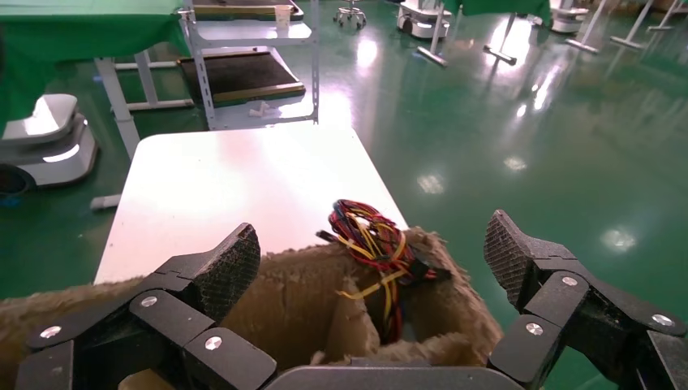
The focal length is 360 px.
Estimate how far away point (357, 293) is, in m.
0.296
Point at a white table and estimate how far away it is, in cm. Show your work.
Position in the image: (243, 187)
Edges: (116, 211), (373, 165)
Apparent size = sqrt((373 - 116)^2 + (211 - 165)^2) = 261 px
Real size ≈ 57.5 cm
Depth = focal length * real size / apparent size = 360 * 57.5 / 261 = 79.3 cm
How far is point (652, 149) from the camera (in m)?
2.343
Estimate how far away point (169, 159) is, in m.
0.867
